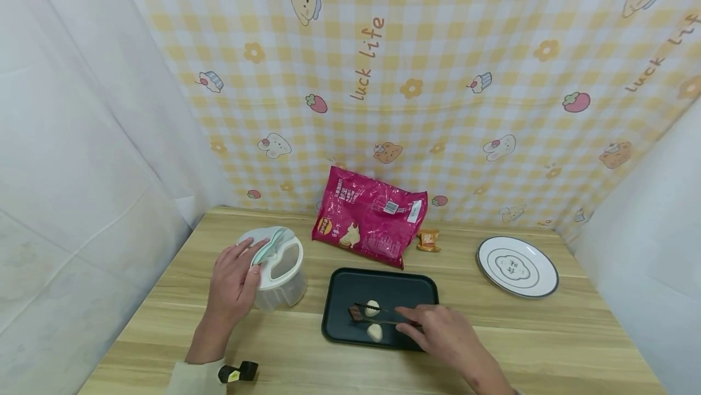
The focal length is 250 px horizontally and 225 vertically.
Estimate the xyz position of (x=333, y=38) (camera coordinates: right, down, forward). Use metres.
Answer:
(-0.033, -0.275, 0.398)

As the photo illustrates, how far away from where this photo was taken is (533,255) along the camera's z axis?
64.7 cm

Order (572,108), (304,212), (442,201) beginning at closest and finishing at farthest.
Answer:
(572,108), (442,201), (304,212)

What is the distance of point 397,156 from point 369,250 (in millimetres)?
255

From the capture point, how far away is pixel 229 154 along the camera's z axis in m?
0.60

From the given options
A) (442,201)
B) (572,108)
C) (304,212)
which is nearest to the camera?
(572,108)

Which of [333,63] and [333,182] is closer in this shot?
[333,63]

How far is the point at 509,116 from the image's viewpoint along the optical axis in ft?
1.68

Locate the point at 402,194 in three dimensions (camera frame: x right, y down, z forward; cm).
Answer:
(12.1, -0.9, 63.6)

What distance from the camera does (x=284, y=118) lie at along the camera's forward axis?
1.733ft

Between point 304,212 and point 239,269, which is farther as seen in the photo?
point 304,212

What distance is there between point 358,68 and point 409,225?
37.3 cm

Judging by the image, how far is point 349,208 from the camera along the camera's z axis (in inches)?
25.01

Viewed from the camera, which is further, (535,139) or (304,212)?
(304,212)

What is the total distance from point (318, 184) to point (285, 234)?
230mm

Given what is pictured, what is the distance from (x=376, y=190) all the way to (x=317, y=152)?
0.567 ft

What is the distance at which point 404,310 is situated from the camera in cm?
43.9

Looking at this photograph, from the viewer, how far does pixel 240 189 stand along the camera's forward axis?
694mm

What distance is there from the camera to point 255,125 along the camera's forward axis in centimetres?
53.4

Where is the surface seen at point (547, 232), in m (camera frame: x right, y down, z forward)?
(0.556, 0.112, 0.734)

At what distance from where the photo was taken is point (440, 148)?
592 millimetres

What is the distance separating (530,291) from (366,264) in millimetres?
373

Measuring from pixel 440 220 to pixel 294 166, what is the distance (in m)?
0.44
